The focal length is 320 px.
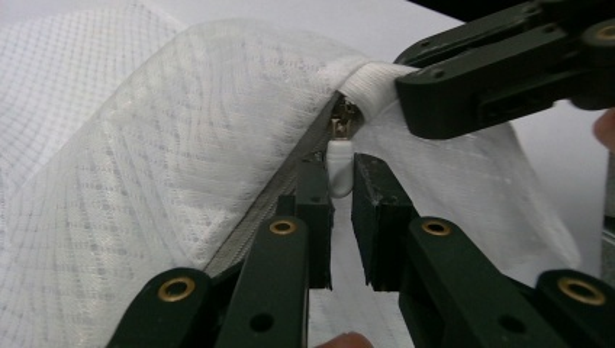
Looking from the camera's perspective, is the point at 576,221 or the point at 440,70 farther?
the point at 576,221

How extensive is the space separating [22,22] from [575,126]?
436 millimetres

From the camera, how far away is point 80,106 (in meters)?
0.197

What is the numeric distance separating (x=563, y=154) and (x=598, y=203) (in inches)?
1.61

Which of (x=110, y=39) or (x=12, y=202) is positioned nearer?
(x=12, y=202)

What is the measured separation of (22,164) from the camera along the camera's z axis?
16.8 cm

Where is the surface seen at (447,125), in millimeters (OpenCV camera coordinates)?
(40, -14, 90)

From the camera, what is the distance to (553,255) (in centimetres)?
17.4

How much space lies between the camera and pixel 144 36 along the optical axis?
0.815 ft

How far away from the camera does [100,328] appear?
110mm

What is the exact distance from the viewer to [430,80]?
0.084 meters

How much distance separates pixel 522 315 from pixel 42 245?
0.563 feet

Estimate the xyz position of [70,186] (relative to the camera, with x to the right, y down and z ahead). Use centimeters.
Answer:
(-12.0, 0.6, 15.8)

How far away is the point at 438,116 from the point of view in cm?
8.8

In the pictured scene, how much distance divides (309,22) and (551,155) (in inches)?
9.08

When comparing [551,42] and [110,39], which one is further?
[110,39]

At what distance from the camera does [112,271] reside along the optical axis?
4.98 inches
